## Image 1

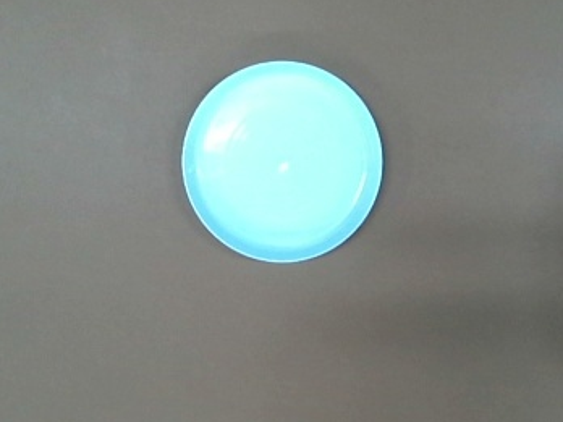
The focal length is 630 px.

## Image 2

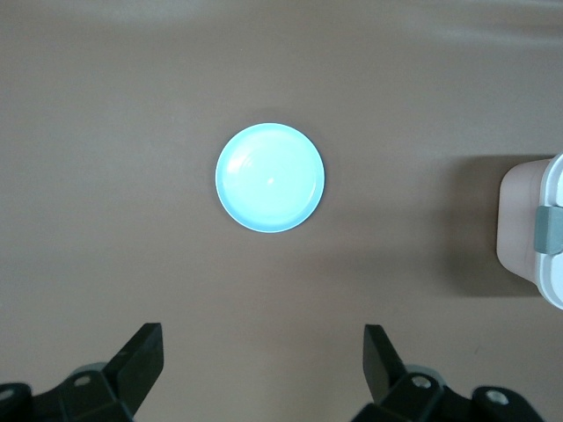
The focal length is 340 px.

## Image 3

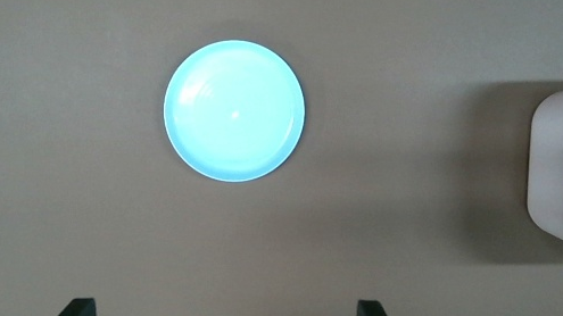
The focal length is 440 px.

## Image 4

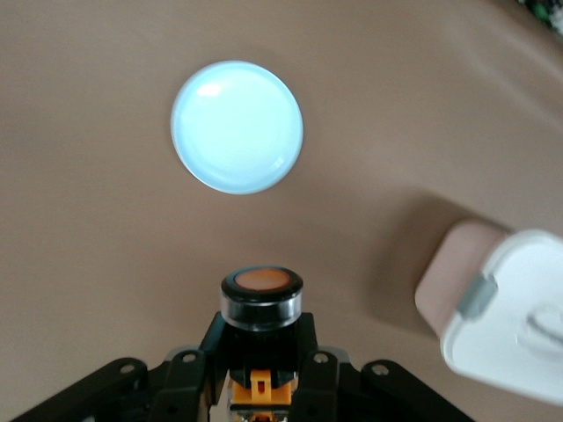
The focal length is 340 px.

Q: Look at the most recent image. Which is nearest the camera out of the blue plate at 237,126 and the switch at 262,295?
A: The switch is closest.
